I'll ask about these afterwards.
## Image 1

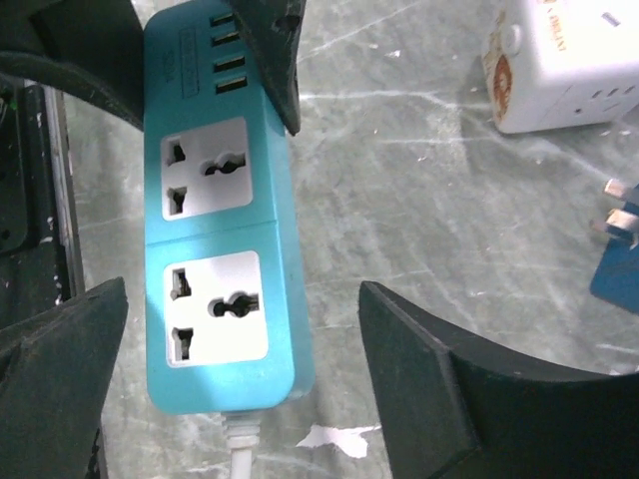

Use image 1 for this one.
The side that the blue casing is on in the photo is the right.
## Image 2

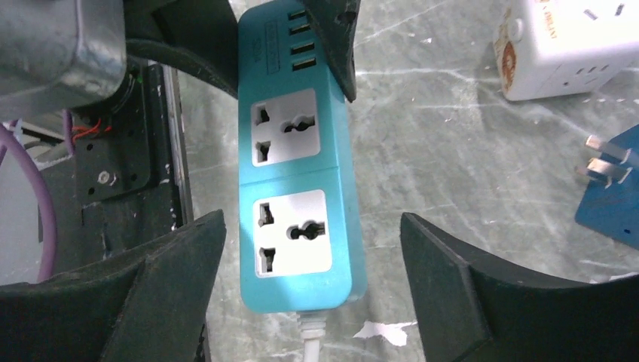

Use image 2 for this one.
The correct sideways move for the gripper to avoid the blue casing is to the left.
